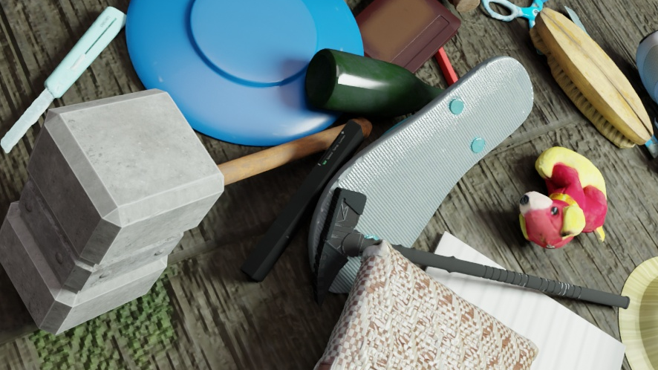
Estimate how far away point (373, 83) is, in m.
0.638
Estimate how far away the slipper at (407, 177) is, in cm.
60.8
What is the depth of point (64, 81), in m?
0.565
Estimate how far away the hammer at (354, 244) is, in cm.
60.9
